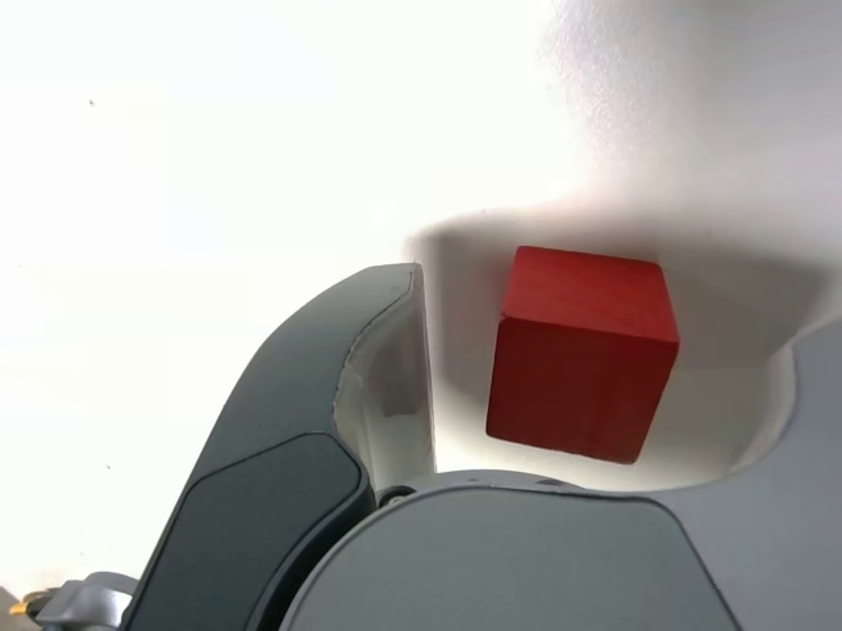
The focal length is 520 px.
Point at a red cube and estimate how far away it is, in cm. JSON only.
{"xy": [586, 354], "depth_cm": 11.4}
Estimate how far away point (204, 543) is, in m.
0.062
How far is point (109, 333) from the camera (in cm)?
22.1
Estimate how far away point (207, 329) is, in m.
0.203
